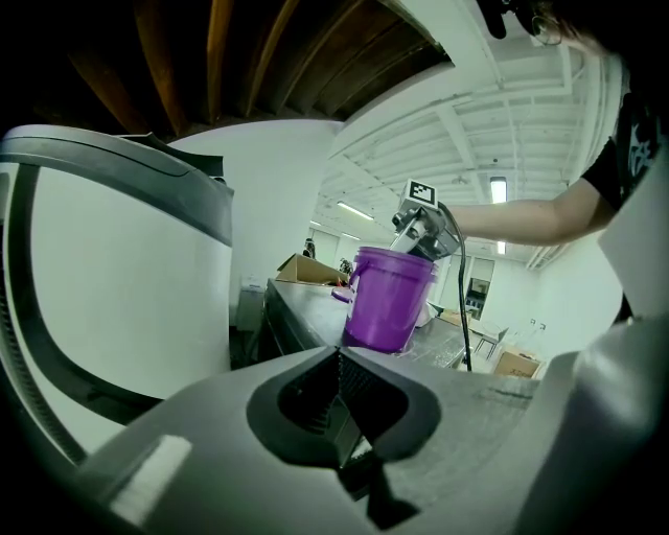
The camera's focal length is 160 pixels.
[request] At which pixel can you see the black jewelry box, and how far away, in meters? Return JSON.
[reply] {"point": null, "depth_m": null}
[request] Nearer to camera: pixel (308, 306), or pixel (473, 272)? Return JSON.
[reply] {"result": "pixel (308, 306)"}
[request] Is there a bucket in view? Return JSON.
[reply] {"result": true}
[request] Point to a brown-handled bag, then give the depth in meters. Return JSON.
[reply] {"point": null, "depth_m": null}
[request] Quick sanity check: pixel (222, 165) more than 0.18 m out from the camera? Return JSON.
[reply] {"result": true}
